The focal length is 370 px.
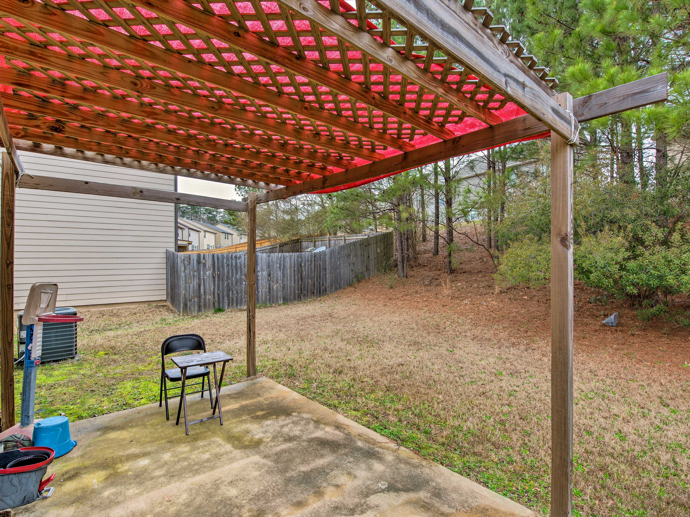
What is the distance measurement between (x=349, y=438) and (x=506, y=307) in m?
5.97

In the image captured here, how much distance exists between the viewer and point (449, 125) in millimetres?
2751

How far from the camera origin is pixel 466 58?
4.29 feet

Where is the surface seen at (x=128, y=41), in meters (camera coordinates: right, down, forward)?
(-1.00, -1.00, 1.77)

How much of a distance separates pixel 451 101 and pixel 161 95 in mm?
1660

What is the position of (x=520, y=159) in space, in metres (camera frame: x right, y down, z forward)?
(4.23, -2.38, 8.85)

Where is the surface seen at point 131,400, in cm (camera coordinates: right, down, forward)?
(-211, 141, 380)

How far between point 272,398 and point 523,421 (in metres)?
2.34

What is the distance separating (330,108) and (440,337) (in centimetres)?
474

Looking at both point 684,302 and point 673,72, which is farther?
point 684,302

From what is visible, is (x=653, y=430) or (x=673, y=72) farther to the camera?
(x=673, y=72)

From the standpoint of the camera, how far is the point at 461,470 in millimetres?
2473

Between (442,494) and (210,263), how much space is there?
7.95 m

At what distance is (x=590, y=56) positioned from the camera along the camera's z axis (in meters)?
6.16

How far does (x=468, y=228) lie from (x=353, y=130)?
502 inches

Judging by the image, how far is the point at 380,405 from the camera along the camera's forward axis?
3.62m

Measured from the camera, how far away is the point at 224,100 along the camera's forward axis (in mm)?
2449

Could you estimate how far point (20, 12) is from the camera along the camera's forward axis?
5.05 feet

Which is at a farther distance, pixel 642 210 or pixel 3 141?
pixel 642 210

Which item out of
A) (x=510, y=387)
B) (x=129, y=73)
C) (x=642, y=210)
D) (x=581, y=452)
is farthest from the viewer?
(x=642, y=210)

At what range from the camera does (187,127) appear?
2679mm

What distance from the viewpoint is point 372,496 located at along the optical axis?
2.16 m

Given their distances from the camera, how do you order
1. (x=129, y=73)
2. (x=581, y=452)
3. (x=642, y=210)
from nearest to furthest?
(x=129, y=73), (x=581, y=452), (x=642, y=210)
